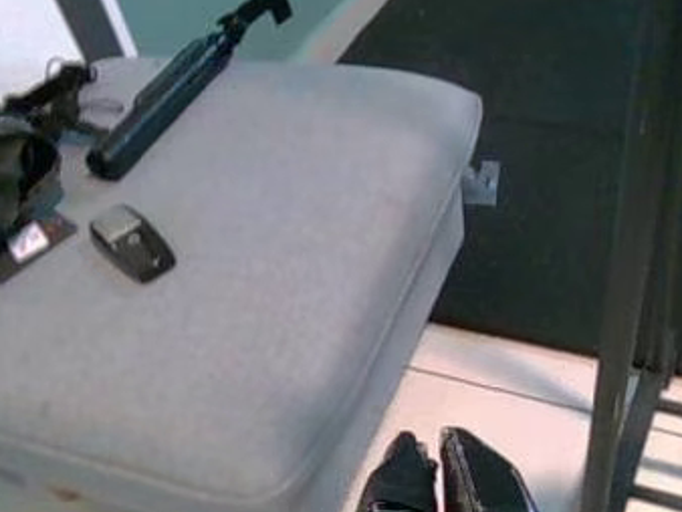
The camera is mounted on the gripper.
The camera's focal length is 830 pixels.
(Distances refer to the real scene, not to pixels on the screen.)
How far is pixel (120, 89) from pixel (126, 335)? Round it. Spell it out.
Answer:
Thirty-seven centimetres
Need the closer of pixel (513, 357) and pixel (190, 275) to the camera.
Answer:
Pixel (190, 275)
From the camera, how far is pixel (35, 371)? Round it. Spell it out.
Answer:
Sixty-seven centimetres
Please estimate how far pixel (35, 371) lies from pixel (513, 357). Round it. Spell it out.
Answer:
Fifty-seven centimetres
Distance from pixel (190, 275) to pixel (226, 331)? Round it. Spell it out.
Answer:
Eight centimetres
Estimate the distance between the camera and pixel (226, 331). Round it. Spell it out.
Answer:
Sixty-six centimetres
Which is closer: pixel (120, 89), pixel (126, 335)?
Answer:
Pixel (126, 335)
